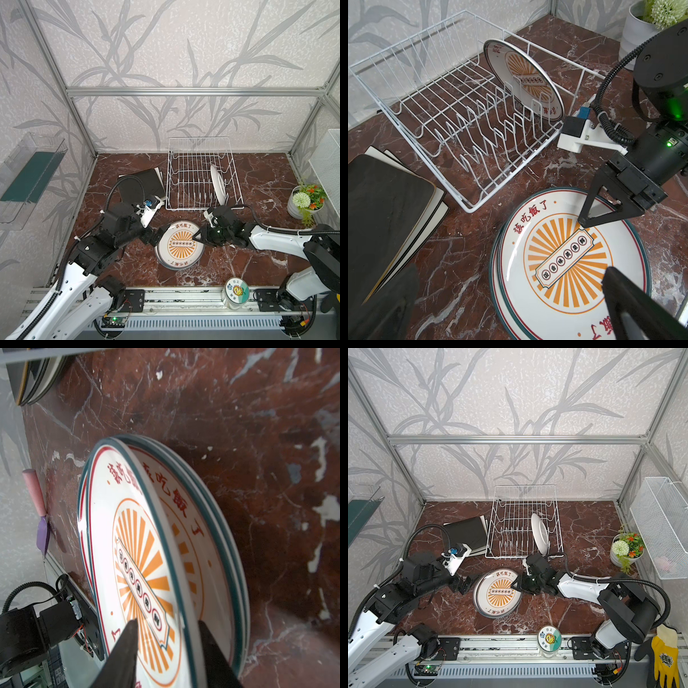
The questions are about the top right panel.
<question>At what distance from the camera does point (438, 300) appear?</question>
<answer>approximately 11.3 inches</answer>
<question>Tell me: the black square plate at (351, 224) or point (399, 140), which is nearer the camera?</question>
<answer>the black square plate at (351, 224)</answer>
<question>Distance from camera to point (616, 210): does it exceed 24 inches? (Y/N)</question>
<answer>N</answer>
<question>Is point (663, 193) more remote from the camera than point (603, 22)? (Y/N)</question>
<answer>N</answer>
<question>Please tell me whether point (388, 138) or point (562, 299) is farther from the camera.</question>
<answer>point (388, 138)</answer>
